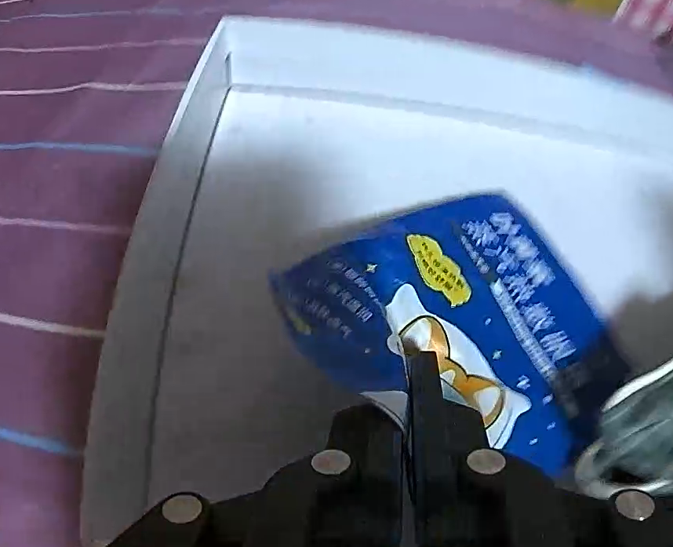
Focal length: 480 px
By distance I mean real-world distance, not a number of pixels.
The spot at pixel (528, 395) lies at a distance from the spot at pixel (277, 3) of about 26.8 cm.
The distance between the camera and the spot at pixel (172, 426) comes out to 13.9 cm.
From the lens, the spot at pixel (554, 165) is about 21.3 cm away.
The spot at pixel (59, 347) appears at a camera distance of 14.8 cm.
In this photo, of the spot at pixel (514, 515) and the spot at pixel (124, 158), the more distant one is the spot at pixel (124, 158).
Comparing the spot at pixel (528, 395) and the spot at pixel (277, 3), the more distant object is the spot at pixel (277, 3).
